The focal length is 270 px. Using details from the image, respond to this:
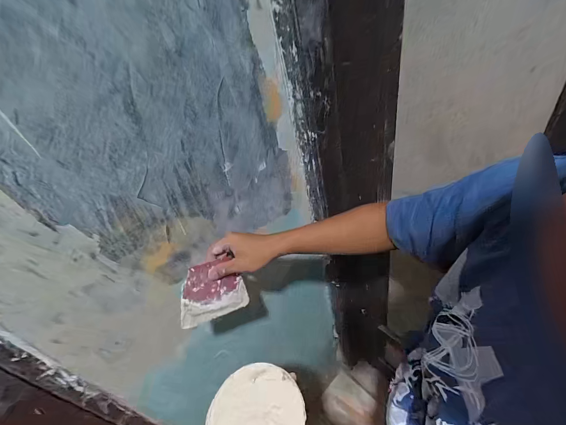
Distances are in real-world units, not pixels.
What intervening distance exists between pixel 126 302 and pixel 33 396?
7.65 inches

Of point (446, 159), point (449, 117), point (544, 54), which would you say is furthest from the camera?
point (446, 159)

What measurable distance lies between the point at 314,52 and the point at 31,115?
41.7 cm

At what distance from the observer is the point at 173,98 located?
40.1 centimetres

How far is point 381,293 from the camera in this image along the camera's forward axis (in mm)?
876

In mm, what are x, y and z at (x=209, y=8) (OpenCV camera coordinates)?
(-104, -289, 383)

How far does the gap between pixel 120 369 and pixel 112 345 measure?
2.42 inches

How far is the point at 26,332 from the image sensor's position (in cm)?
39.0

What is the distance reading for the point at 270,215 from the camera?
2.081 ft

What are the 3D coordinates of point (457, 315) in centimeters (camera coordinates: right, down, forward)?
(19.7, 11.6, 30.6)

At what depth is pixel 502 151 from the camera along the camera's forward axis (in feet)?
1.35

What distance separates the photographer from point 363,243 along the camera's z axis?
0.48 metres

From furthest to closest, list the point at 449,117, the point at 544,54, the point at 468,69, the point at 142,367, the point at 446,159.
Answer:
the point at 142,367 → the point at 446,159 → the point at 449,117 → the point at 468,69 → the point at 544,54

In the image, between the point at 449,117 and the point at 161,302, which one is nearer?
the point at 449,117

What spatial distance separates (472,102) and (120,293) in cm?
63.0

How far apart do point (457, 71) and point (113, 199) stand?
53.7 cm

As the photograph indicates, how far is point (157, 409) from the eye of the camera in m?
0.62

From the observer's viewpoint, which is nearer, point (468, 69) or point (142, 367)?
point (468, 69)

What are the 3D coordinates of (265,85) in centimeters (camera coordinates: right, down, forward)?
(-3.3, -23.5, 50.0)

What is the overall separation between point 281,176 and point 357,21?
0.31 m

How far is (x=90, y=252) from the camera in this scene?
0.41 m

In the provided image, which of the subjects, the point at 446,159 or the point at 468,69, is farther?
the point at 446,159

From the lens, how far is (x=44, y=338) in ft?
1.34
